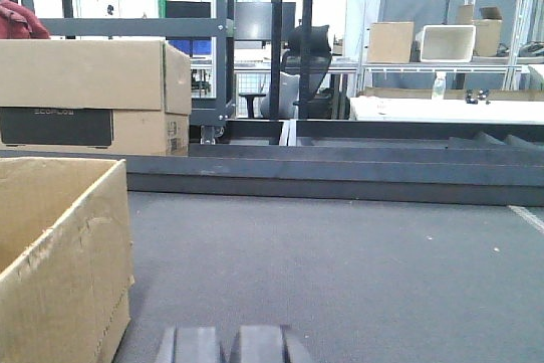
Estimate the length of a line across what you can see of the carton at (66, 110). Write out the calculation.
Physical size ≈ 22.4 cm
Edges: (66, 40), (66, 151)
Size in the image = 151 − 40 = 111 px
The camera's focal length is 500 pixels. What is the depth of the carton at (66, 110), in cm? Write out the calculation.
Depth = focal length × physical size / size in the image = 500 × 22.4 / 111 = 100.9 cm
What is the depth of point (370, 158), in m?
1.180
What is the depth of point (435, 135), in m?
1.702
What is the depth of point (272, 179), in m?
0.971
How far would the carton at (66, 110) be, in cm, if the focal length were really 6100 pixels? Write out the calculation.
Depth = focal length × physical size / size in the image = 6100 × 22.4 / 111 = 1231.0 cm
